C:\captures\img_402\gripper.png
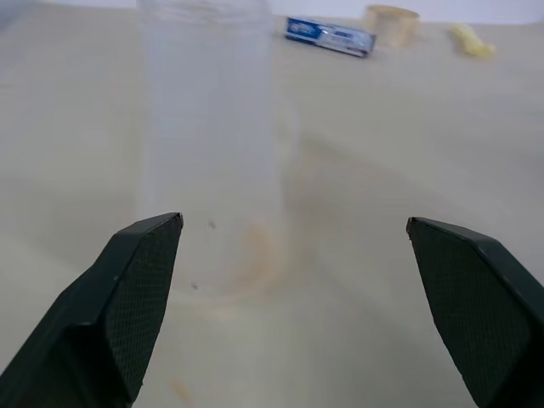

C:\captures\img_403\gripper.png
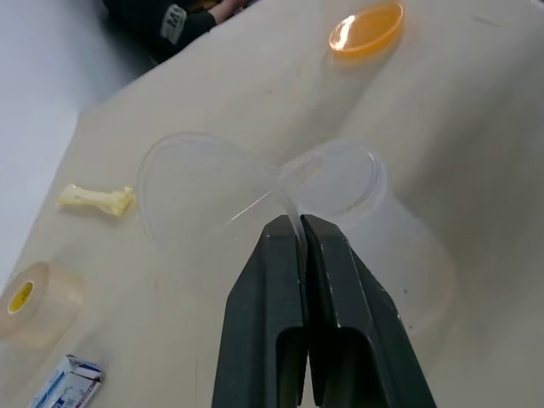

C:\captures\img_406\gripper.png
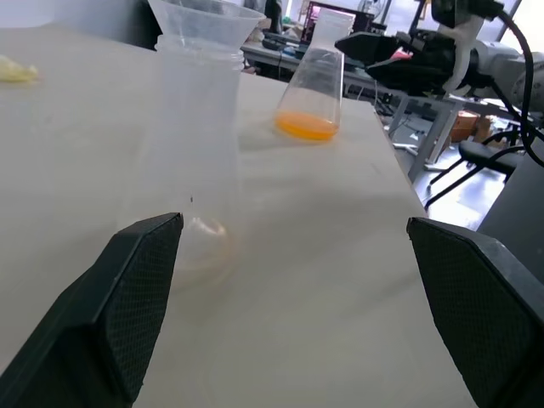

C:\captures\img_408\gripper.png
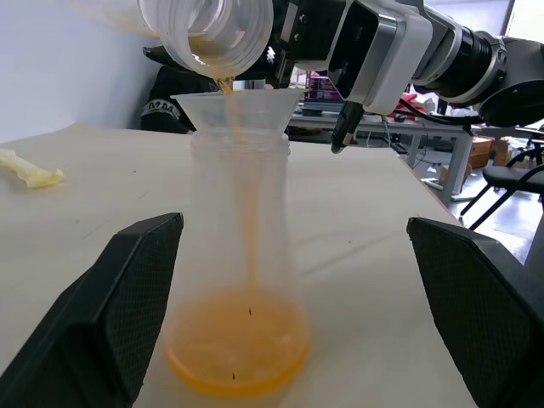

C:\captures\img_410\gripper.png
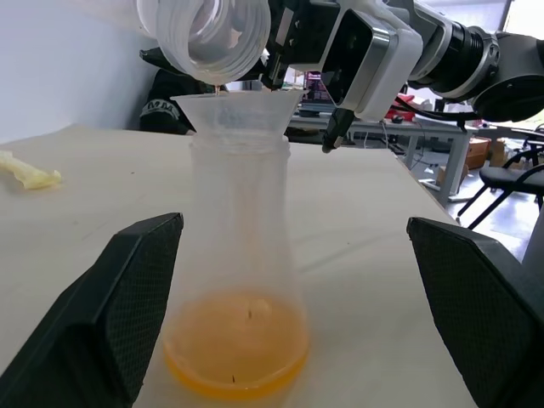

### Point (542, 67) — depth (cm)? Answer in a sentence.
In this image, the depth of point (542, 67) is roughly 27.9 centimeters.

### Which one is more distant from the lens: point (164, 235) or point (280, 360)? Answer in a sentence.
Between point (164, 235) and point (280, 360), the one lying at greater depth is point (280, 360).

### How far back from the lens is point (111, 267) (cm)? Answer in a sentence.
The depth of point (111, 267) is 6.5 centimeters.

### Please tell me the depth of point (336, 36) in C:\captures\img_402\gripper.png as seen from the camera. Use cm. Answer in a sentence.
The range from the camera to point (336, 36) in C:\captures\img_402\gripper.png is 48.0 centimeters.

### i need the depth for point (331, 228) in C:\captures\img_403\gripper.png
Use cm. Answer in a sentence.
In camera coordinates, point (331, 228) in C:\captures\img_403\gripper.png has a depth of 8.2 centimeters.

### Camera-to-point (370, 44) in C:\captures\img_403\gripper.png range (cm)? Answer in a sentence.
Along the camera's viewing axis, point (370, 44) in C:\captures\img_403\gripper.png is 38.7 centimeters out.

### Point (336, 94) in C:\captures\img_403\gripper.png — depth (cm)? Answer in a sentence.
Point (336, 94) in C:\captures\img_403\gripper.png lies at roughly 37.2 centimeters from the camera.

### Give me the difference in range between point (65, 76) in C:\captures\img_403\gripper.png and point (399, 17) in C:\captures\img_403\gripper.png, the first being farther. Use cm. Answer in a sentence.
Along the optical axis, point (65, 76) in C:\captures\img_403\gripper.png lies beyond point (399, 17) in C:\captures\img_403\gripper.png by 46.3 centimeters.

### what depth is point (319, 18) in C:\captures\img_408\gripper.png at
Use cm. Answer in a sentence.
The camera is separated from point (319, 18) in C:\captures\img_408\gripper.png by 17.8 centimeters.

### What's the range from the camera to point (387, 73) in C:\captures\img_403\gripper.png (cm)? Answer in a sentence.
The depth at point (387, 73) in C:\captures\img_403\gripper.png is 35.6 centimeters.

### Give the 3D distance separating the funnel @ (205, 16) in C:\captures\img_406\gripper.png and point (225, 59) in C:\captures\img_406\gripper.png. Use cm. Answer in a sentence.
The straight-line distance between the funnel @ (205, 16) in C:\captures\img_406\gripper.png and point (225, 59) in C:\captures\img_406\gripper.png is 2.0 centimeters.

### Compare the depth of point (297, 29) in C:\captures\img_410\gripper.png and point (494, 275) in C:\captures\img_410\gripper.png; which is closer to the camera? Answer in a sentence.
Comparing point (297, 29) in C:\captures\img_410\gripper.png and point (494, 275) in C:\captures\img_410\gripper.png, the smaller distance from the camera belongs to point (494, 275) in C:\captures\img_410\gripper.png.

